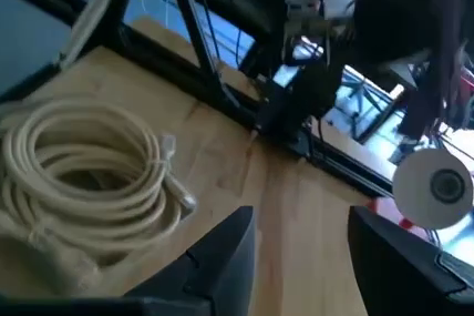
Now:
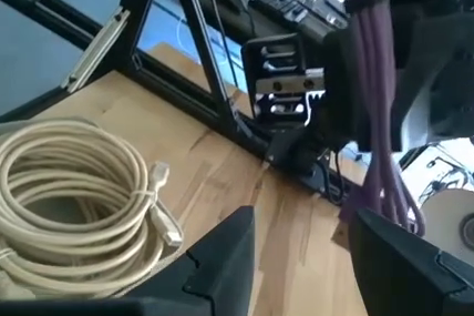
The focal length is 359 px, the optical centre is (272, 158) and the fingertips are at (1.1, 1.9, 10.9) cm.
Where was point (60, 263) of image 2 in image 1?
[95, 226]
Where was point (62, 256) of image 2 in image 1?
[96, 221]
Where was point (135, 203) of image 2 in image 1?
[152, 172]
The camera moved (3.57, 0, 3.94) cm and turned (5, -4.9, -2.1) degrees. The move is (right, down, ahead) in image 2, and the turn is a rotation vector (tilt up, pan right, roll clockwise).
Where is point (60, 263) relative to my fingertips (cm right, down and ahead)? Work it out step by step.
In image 1: (95, 226)
Lens distortion: small
With the camera's turn undone = (95, 226) rotated by (-5, 4.9, 2.1) degrees = (126, 250)
Disparity in x = 126 − 60 = 66 px
Pixels from centre = 126 − 272 = -146 px
Depth = (focal length × move right − pixels from centre × move ahead) / disparity = (359 × 3.57 − (-146) × 3.94) / 66 = (1281.63 − (-575.24)) / 66 = 1856.87 / 66 = 28.1 cm
Right of the camera ≈ -16.8 cm
Down from the camera ≈ 8.3 cm
Offset = (right, down, depth) − fingertips = (-16.8, 8.3, 28.1) − (1.1, 1.9, 10.9) = (-17.9, 6.4, 17.2) cm
Between the fingers? no
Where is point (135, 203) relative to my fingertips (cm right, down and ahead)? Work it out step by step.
In image 1: (152, 172)
Lens distortion: small
With the camera's turn undone = (152, 172) rotated by (-5, 4.9, 2.1) degrees = (184, 199)
Disparity in x = 184 − 135 = 49 px
Pixels from centre = 184 − 272 = -88 px
Depth = (focal length × move right − pixels from centre × move ahead) / disparity = (359 × 3.57 − (-88) × 3.94) / 49 = (1281.63 − (-346.72)) / 49 = 1628.35 / 49 = 33.2 cm
Right of the camera = (x − centre x) × depth / focal length = (135 − 272) × 33.2 / 359 = -12.7 cm
Down from the camera = (y − centre y) × depth / focal length = (203 − 158) × 33.2 / 359 = 4.2 cm
Offset = (right, down, depth) − fingertips = (-12.7, 4.2, 33.2) − (1.1, 1.9, 10.9) = (-13.8, 2.3, 22.3) cm
Between the fingers? no
